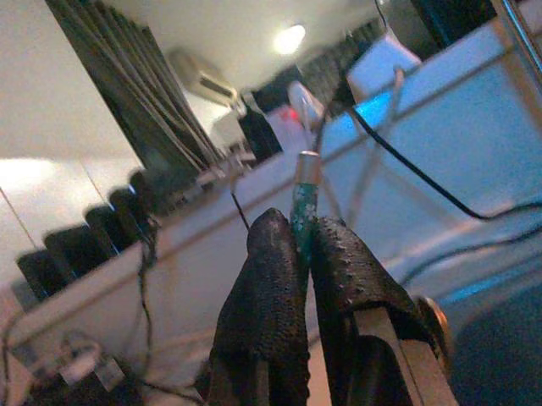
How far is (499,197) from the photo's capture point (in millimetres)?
399

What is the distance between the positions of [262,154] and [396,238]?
22.3cm

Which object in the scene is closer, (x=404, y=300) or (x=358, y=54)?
(x=404, y=300)

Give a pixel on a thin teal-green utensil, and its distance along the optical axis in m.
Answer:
(302, 199), 0.097 m

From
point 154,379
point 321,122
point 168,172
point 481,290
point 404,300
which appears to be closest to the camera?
point 404,300

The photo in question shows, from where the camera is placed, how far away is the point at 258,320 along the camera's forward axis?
0.200 ft

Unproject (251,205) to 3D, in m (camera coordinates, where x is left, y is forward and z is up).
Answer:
(0.028, 0.461, -0.005)

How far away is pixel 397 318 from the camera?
63 millimetres

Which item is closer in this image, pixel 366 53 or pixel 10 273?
pixel 366 53

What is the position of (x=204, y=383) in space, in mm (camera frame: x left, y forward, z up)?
(90, 450, -240)

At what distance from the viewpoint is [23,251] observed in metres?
0.722

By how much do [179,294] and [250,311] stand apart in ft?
1.596

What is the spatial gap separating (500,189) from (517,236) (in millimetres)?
57

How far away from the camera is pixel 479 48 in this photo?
36.0cm

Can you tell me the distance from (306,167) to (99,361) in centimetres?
56.0

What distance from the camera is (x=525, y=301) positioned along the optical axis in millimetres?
323

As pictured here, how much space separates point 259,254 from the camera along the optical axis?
7.6cm

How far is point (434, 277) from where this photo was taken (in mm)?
409
